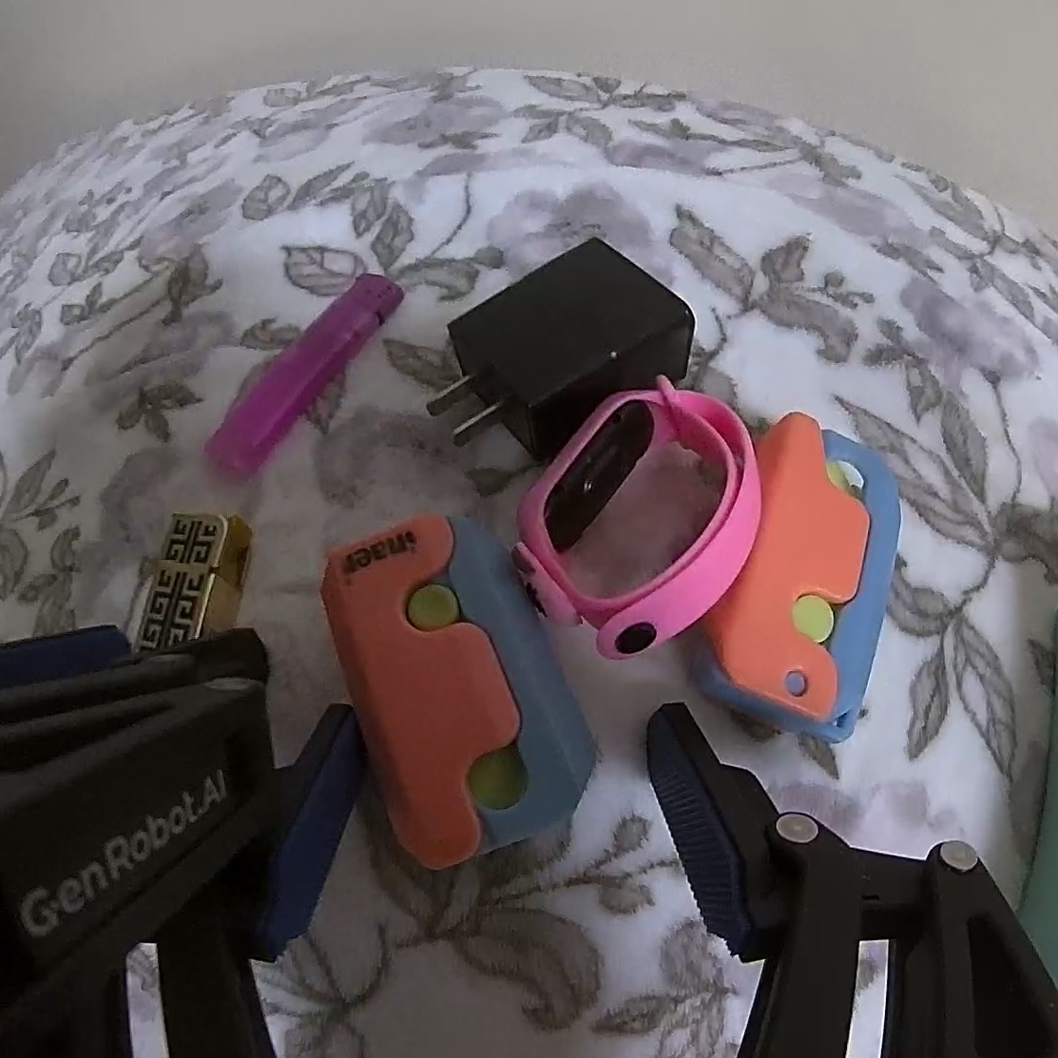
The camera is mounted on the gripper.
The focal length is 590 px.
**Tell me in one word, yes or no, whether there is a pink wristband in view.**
Yes

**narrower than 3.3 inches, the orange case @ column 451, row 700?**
Yes.

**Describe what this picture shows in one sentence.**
A black robotic gripper reaches over a floral cloth holding two orange and blue plastic objects, a pink wristband, a black plug adapter, a purple stick-shaped item and a small gold patterned object.

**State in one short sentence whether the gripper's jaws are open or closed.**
The gripper's jaws are open.

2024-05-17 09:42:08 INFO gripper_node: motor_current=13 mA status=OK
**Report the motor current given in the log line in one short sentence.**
The motor current is 13 mA.

